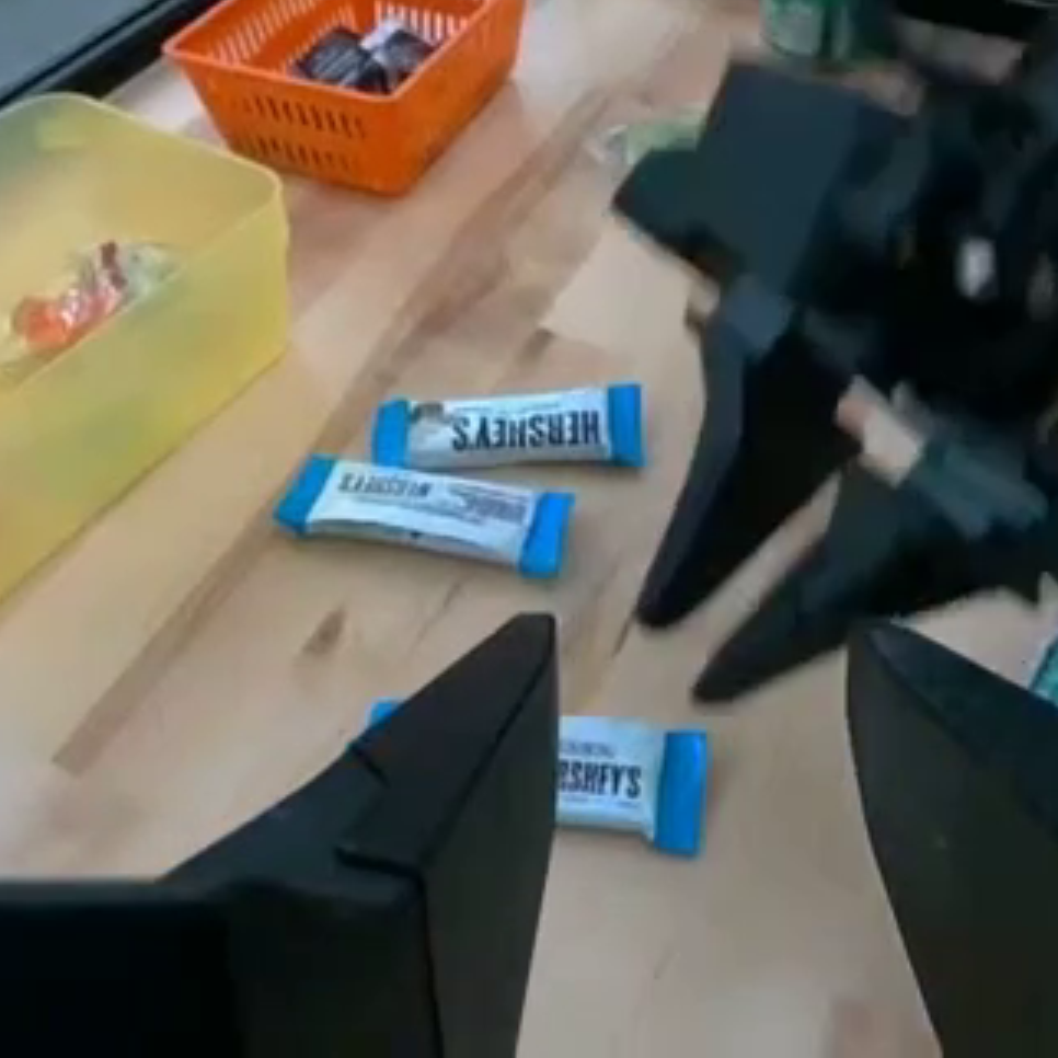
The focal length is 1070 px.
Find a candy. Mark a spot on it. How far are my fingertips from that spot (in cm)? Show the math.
Where the fingertips would meet: at (709, 662), depth ≈ 11.0 cm
Candy: at (547, 428), depth ≈ 36.5 cm
Ahead = object depth - fingertip depth = 36.5 - 11.0 = 25.5 cm
Right of the fingertips ≈ -3.2 cm
Down from the fingertips ≈ -3.5 cm
Straight-line distance = √(ahead² + right² + down²) = √(25.5² + (-3.2)² + (-3.5)²) = 25.9 cm
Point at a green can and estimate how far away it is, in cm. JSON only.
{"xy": [809, 27], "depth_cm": 53.3}
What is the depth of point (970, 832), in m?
0.078
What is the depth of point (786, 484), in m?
0.263
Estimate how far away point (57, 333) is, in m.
0.391
